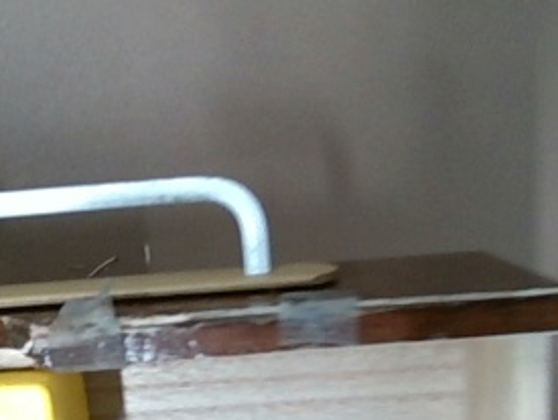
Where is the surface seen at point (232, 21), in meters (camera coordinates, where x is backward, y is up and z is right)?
(-0.377, 0.086, -0.023)

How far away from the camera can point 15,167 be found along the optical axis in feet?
1.244

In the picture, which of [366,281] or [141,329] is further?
[366,281]

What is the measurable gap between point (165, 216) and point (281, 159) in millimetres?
62

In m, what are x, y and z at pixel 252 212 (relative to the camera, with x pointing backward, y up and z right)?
(-0.233, -0.001, -0.008)

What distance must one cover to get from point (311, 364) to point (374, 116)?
6.02 inches

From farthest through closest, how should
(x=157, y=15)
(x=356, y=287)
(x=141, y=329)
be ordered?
(x=157, y=15)
(x=356, y=287)
(x=141, y=329)

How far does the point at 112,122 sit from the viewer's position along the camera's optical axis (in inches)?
14.93

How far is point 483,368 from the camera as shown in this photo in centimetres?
25.6

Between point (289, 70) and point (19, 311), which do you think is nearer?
point (19, 311)

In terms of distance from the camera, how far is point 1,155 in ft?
1.241

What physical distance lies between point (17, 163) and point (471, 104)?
8.61 inches

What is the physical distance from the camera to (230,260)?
0.391 metres

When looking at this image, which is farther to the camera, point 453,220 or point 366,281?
point 453,220

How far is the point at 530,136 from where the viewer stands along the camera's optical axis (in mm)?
391

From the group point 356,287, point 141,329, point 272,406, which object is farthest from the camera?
point 272,406

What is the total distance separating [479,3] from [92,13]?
178mm

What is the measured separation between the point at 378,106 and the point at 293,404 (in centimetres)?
16.6

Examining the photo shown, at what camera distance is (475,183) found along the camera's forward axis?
39.3 centimetres

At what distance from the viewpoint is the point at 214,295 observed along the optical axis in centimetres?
22.2

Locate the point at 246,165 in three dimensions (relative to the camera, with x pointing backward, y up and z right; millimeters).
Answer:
(-386, 21, -17)

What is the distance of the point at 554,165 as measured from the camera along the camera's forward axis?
39.3 cm

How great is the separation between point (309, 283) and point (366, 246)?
0.168 m
